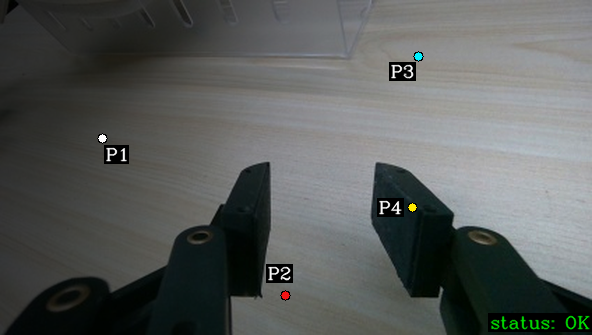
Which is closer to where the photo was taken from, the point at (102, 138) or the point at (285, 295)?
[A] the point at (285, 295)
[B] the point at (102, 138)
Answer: [A] the point at (285, 295)
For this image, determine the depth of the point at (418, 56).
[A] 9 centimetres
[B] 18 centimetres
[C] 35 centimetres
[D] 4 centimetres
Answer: [B] 18 centimetres
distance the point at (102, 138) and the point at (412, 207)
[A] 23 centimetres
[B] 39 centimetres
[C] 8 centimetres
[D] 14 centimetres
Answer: [A] 23 centimetres
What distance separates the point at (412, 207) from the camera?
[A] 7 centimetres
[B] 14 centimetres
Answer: [A] 7 centimetres
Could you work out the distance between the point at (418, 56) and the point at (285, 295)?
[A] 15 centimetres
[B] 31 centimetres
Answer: [A] 15 centimetres
